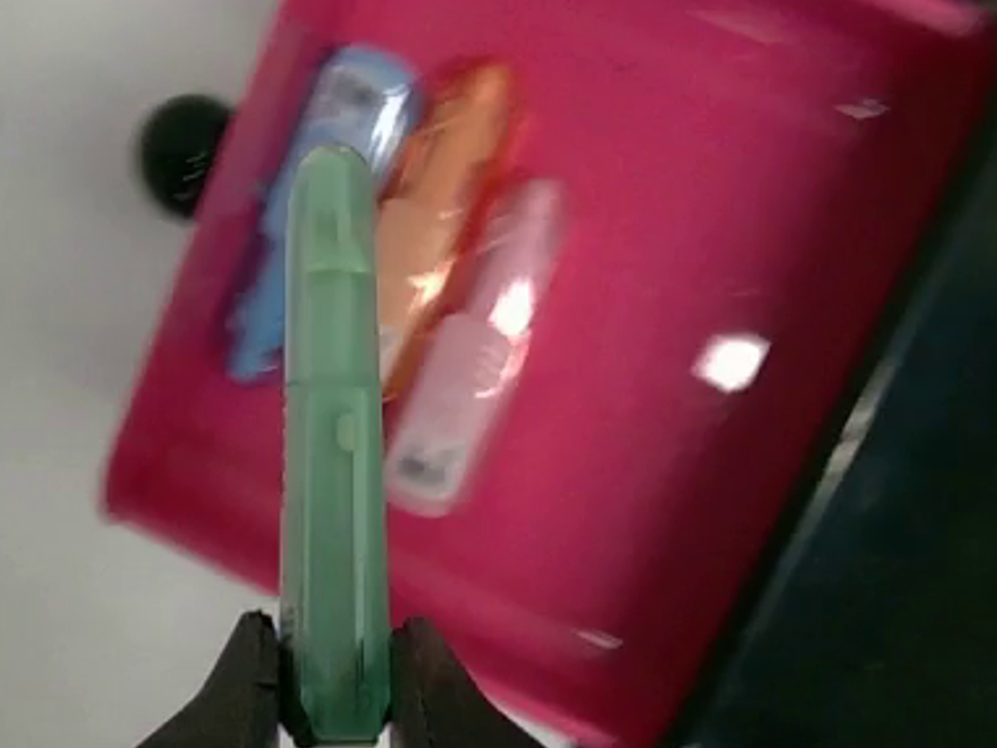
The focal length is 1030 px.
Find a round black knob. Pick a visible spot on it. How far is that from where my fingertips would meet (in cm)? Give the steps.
Where the fingertips would meet: at (339, 633), depth ≈ 14.9 cm
Round black knob: at (179, 142), depth ≈ 23.5 cm
Forward = object depth - fingertip depth = 23.5 - 14.9 = 8.6 cm
Right of the fingertips ≈ -3.8 cm
Down from the fingertips ≈ -10.0 cm
Distance = √(forward² + right² + down²) = √(8.6² + (-3.8)² + (-10.0)²) = 13.7 cm
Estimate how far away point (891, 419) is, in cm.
19.4
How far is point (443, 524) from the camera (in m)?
0.260
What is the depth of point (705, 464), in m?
0.246
